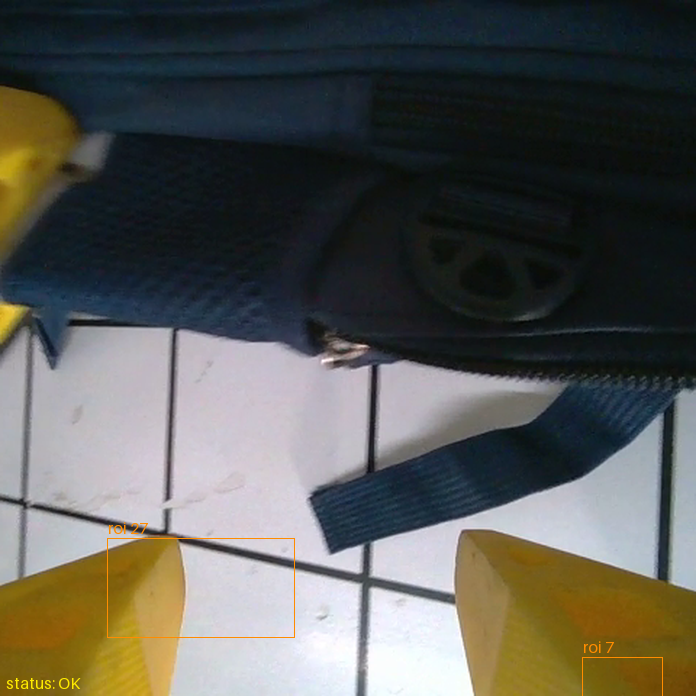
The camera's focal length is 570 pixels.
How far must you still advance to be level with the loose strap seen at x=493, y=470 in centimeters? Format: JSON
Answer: {"value_cm": 8.9}
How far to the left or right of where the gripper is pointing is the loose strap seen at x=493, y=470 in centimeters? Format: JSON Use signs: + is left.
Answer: {"left_cm": -6.2}
